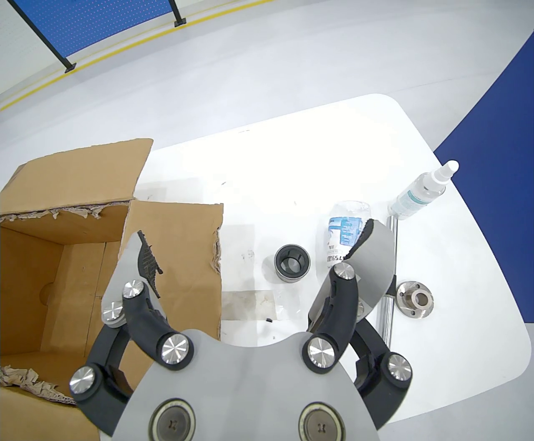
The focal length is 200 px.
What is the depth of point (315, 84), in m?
1.432
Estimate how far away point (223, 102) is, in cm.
148.5
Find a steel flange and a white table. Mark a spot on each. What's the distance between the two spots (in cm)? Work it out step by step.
Steel flange: at (413, 300), depth ≈ 29.1 cm
White table: at (459, 272), depth ≈ 31.3 cm
Offset across the image ≈ 11.1 cm
Depth offset = 31.3 - 29.1 = 2.2 cm
Total distance = sqrt(offset across the image^2 + depth offset^2) = sqrt(11.1^2 + 2.2^2) = 11.3 cm
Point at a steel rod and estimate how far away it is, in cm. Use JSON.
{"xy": [384, 318], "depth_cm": 30.0}
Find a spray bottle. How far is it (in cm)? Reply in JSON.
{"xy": [420, 195], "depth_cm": 28.6}
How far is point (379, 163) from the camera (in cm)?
41.0
